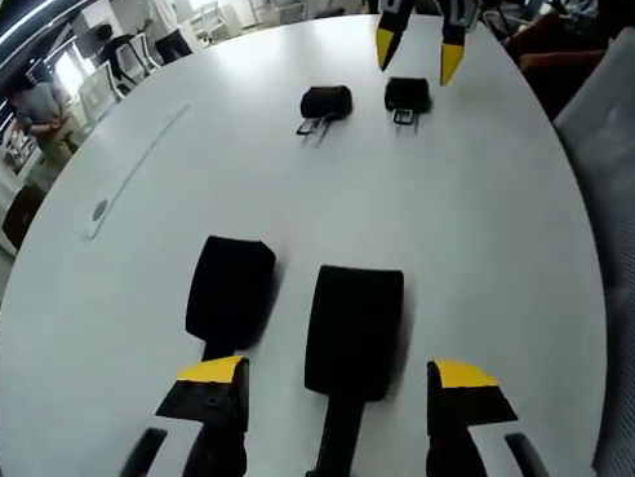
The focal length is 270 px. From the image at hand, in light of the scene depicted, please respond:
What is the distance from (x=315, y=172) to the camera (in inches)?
9.77

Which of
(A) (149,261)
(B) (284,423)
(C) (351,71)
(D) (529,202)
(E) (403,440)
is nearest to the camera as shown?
(E) (403,440)

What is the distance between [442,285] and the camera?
17.1cm

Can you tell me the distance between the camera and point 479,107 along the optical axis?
25.1 centimetres

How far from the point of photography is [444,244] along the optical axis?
184 millimetres

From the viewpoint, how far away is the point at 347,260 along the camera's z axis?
0.197m

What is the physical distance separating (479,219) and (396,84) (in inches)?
6.78

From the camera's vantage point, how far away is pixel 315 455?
0.132 metres

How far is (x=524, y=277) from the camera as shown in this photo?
0.508 feet

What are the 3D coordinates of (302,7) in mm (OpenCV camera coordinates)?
(-162, -1930, 1692)

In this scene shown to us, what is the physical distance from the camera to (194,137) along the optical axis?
34.3cm

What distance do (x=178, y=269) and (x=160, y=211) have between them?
0.308ft

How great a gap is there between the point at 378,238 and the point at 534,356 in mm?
145

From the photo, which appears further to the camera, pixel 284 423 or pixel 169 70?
pixel 169 70

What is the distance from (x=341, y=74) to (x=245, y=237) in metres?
0.278

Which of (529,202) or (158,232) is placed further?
(158,232)

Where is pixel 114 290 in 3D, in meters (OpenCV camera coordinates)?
(-0.225, 0.058, 0.238)

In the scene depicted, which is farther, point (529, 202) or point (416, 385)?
point (529, 202)

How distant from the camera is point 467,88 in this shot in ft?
0.900

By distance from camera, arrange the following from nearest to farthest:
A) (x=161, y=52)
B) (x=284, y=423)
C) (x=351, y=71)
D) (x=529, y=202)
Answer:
(x=284, y=423), (x=529, y=202), (x=351, y=71), (x=161, y=52)

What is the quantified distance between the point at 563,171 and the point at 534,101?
13.4 cm

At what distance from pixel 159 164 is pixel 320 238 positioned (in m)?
0.278

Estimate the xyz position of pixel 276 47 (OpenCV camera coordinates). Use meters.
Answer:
(-0.095, -0.413, 0.487)
